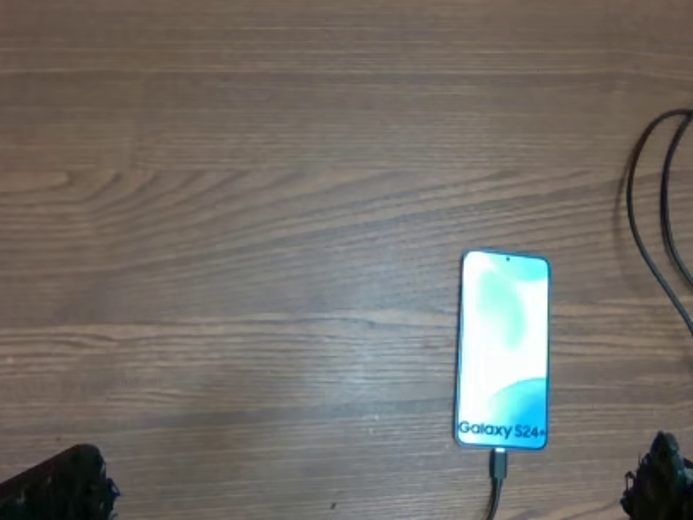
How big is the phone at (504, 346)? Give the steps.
True size ≈ 15.8 cm
Endpoints: (500, 448), (509, 253)
Size in pixels = √((509 - 500)² + (448 - 253)²) = 195 px
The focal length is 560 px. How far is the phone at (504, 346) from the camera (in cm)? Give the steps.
Depth = focal length · true size / size in pixels = 560 · 15.8 / 195 = 45.4 cm
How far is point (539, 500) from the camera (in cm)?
43.9
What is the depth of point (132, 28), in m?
0.471
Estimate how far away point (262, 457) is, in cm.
41.6
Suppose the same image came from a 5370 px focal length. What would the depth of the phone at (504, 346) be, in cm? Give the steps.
Depth = focal length · true size / size in pixels = 5370 · 15.8 / 195 = 435.1 cm
